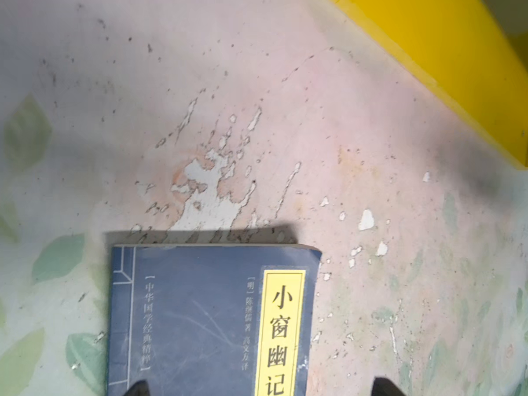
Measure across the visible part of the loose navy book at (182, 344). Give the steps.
Actual size ≈ 12.6 cm
Opposite edges: (107, 341), (309, 349)
Size in pixels = √((309 - 107)² + (349 - 341)²) = 202 px
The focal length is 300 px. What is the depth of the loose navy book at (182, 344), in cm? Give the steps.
Distance from the camera = focal length · actual size / size in pixels = 300 · 12.6 / 202 = 18.7 cm
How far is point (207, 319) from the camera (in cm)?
17.1
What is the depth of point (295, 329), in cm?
19.9
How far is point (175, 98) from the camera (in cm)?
16.4
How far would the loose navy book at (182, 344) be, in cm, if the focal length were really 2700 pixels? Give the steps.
Distance from the camera = focal length · actual size / size in pixels = 2700 · 12.6 / 202 = 168.4 cm
